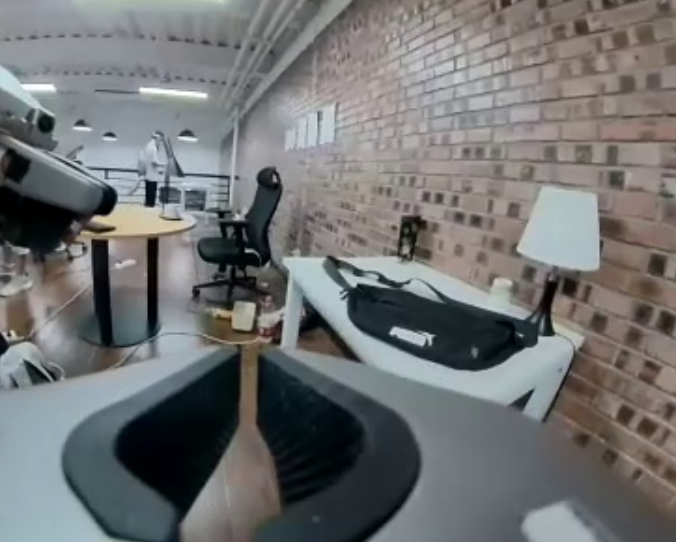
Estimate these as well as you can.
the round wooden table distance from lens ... 108 cm.
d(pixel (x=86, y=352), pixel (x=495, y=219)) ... 205 cm.
